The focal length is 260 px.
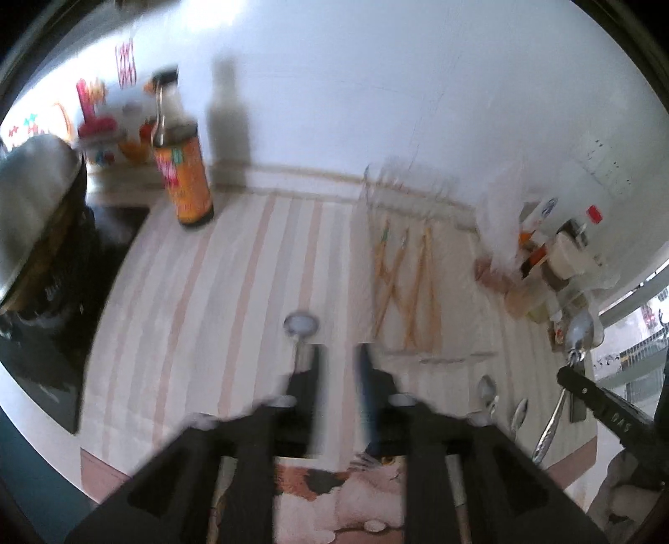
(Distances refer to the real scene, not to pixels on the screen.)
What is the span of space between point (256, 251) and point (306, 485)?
1.015ft

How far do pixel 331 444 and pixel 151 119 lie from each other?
1.714ft

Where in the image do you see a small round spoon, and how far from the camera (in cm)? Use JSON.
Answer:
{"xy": [300, 324], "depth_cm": 31.0}

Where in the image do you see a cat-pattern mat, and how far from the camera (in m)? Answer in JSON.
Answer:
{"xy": [356, 494], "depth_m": 0.218}

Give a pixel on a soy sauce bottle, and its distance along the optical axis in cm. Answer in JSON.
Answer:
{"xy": [182, 184], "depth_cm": 26.3}

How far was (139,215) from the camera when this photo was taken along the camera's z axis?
1.141 ft

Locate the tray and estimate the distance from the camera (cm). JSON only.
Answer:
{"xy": [368, 188], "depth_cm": 39.4}

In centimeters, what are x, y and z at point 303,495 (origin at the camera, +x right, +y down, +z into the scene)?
(-3.6, 23.3, 21.0)

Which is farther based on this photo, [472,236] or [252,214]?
[472,236]

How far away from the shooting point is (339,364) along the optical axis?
29.4cm

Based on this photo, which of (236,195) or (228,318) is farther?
(236,195)

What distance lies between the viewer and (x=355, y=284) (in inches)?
13.73

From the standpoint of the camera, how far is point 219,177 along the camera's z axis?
37.5 centimetres

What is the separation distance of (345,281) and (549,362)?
0.41 meters

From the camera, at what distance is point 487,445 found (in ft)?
0.17

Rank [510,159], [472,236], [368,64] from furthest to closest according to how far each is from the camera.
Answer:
[472,236], [510,159], [368,64]

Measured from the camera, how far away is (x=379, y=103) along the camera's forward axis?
0.27 metres

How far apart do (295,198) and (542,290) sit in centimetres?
43.0

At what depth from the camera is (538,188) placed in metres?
0.33

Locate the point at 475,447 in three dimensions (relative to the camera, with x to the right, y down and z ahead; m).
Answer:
(0.037, 0.044, 0.051)

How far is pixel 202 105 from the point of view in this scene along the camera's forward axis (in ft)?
0.86
